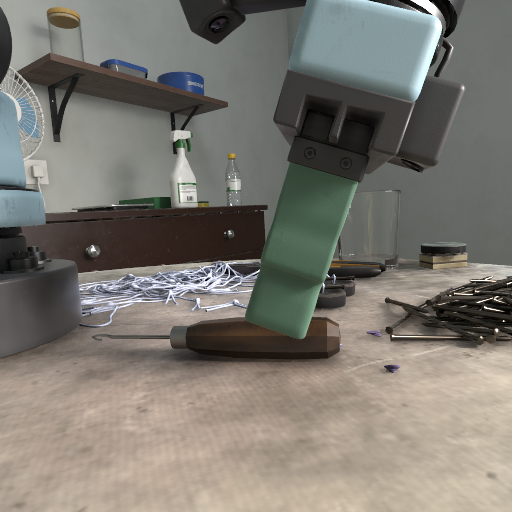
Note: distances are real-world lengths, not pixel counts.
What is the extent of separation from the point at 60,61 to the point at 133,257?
625mm

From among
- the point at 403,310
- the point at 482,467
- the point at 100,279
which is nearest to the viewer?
the point at 482,467

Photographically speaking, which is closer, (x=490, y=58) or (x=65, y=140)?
(x=65, y=140)

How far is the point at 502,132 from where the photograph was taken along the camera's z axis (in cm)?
199.7

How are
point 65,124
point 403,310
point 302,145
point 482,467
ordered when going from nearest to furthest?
point 482,467
point 302,145
point 403,310
point 65,124

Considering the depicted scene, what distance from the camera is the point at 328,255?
0.168m

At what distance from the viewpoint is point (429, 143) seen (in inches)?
6.80

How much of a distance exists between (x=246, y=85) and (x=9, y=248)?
2.250 m

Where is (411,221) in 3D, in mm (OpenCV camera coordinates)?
(898, -199, 2311)

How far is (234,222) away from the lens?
1.551 metres

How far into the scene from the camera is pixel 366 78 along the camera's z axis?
14.4 cm

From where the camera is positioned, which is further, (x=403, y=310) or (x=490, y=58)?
(x=490, y=58)

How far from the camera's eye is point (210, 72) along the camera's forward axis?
205.6cm

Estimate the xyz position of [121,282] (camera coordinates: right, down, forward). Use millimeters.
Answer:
(-154, 30, 458)

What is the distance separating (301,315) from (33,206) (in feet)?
0.681

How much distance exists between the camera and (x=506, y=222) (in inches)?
80.09

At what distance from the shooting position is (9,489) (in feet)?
0.388

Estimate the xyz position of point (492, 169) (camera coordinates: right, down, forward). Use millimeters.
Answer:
(1207, -441, 2042)

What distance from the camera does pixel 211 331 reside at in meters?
0.211

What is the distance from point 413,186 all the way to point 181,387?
92.16 inches

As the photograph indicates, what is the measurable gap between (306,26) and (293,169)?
0.170 ft

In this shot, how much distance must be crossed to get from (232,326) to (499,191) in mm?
2244

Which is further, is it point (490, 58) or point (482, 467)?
point (490, 58)
